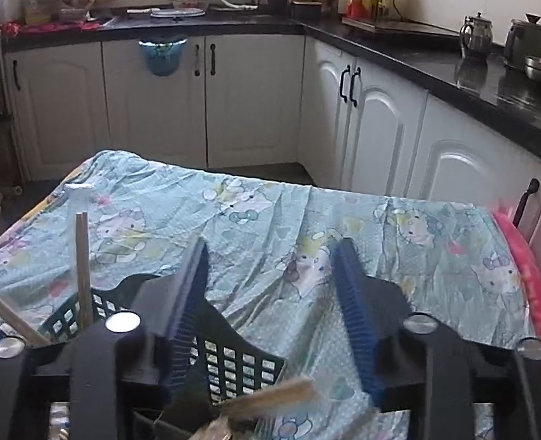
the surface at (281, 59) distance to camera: 1.48 m
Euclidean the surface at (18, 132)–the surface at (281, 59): 1.15 m
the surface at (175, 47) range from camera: 1.27 m
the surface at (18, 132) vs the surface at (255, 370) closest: the surface at (255, 370)
